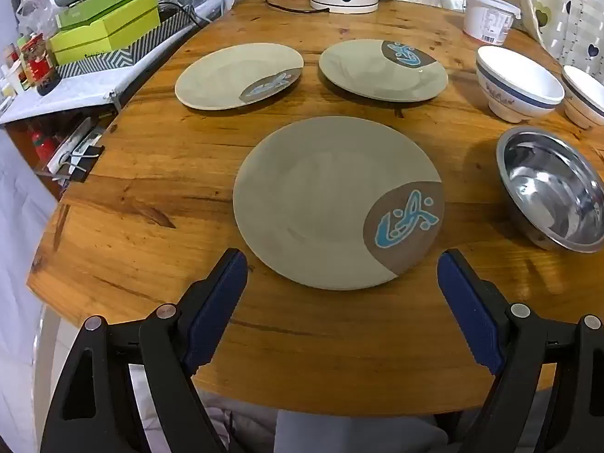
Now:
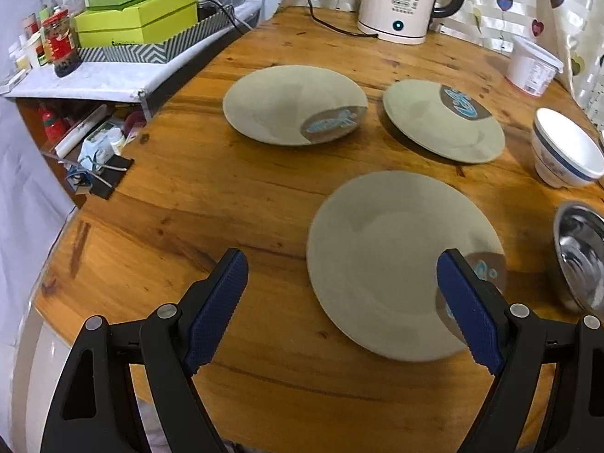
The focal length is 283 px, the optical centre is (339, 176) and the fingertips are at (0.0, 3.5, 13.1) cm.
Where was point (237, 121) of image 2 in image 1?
[186, 98]
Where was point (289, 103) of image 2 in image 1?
[231, 76]
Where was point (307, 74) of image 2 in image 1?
[249, 50]
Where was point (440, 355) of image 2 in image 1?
[377, 281]
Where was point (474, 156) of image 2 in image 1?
[411, 97]
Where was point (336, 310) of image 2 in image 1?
[263, 247]
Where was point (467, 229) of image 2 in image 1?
[402, 163]
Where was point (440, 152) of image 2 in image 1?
[377, 98]
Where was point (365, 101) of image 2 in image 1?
[301, 63]
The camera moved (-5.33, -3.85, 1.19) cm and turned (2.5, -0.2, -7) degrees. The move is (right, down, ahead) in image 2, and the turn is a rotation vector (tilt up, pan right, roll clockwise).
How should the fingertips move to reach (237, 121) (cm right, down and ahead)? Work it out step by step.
In image 1: (186, 98)
Lens distortion: too large to triangulate
Estimated depth ≈ 25.0 cm
Right of the camera ≈ -9.6 cm
Down from the camera ≈ -5.2 cm
Offset = (right, down, depth) - fingertips = (-9.6, -5.2, 25.0) - (0.0, 3.5, 13.1) = (-9.6, -8.7, 11.9) cm
Between the fingers? no
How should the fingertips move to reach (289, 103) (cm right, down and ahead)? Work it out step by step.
In image 1: (231, 76)
Lens distortion: too large to triangulate
Estimated depth ≈ 29.2 cm
Right of the camera ≈ -5.4 cm
Down from the camera ≈ -7.8 cm
Offset = (right, down, depth) - fingertips = (-5.4, -7.8, 29.2) - (0.0, 3.5, 13.1) = (-5.4, -11.3, 16.1) cm
Between the fingers? no
